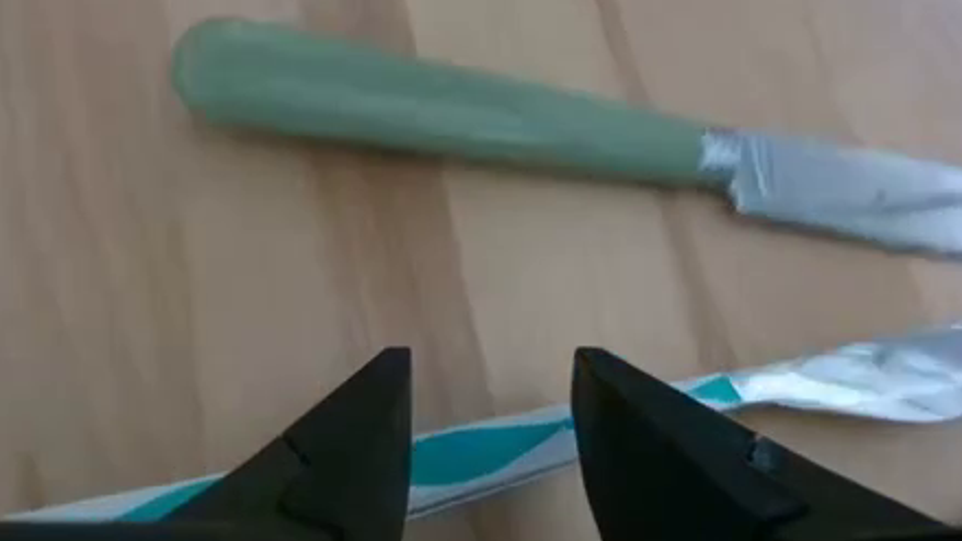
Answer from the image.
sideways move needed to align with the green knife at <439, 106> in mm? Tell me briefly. 8 millimetres to the left.
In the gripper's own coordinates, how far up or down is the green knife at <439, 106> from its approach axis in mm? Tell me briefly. The green knife at <439, 106> is 39 millimetres up.
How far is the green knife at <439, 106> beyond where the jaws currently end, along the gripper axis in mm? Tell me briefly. Close to 14 millimetres.
